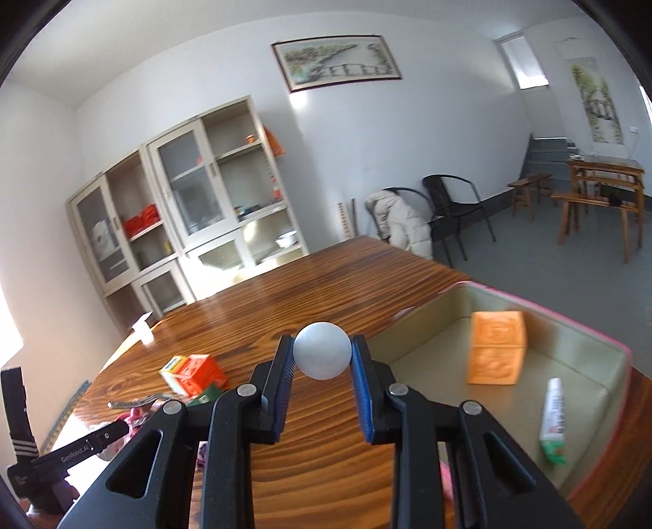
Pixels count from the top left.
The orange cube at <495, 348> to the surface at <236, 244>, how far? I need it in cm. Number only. 168.2
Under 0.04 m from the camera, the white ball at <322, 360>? no
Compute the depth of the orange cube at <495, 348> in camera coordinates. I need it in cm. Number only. 17.8
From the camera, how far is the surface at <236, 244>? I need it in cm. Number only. 166.2
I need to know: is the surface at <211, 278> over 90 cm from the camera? yes
